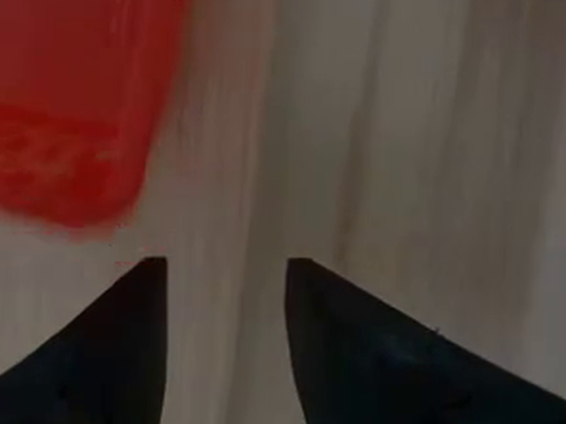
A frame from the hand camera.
Tell me the distance from the viewpoint to the spot at column 551, row 42. From the lens, the spot at column 551, row 42 is about 0.169 m away.
How far off is the spot at column 52, row 352 from the spot at column 192, row 188? The spot at column 192, row 188 and the spot at column 52, row 352 sit about 0.111 m from each other.
Checking: how far is the spot at column 140, row 44 from my camera right now? The spot at column 140, row 44 has a depth from the camera of 0.161 m.
At what distance from the camera does the spot at column 551, row 379 appear? The spot at column 551, row 379 is at a depth of 0.176 m.
How far back from the lens is the spot at column 192, row 188? From where the picture was taken, the spot at column 192, row 188 is about 0.177 m away.
